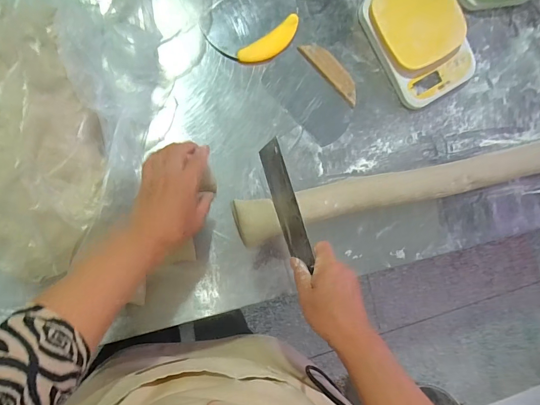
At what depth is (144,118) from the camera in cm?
49.8

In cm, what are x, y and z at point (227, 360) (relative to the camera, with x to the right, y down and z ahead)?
(-5.4, 19.6, 42.1)

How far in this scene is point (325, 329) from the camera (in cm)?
40.6

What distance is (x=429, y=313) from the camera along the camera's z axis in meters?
1.51

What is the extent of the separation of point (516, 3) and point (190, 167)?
26.38 inches

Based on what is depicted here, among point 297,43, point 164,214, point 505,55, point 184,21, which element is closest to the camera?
point 164,214

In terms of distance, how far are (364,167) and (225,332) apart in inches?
26.20

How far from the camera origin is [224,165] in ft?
1.84

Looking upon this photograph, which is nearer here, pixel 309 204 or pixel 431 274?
pixel 309 204

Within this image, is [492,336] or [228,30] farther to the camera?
[492,336]

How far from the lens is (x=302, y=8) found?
605mm

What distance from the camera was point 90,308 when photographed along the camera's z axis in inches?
12.04

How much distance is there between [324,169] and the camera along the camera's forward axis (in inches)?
23.50

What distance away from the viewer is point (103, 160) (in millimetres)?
462

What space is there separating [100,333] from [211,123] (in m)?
0.36

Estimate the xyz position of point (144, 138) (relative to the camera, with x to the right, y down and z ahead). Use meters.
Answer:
(-0.192, -0.096, 0.524)

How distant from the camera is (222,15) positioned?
0.57 m

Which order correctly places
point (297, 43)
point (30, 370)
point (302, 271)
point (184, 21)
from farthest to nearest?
point (297, 43), point (184, 21), point (302, 271), point (30, 370)

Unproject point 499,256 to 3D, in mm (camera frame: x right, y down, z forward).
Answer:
(961, 236, 1618)

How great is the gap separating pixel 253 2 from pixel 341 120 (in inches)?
9.07

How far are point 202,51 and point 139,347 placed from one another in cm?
54.4

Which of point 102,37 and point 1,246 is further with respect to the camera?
point 102,37

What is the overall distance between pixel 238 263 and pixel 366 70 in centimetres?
38.4
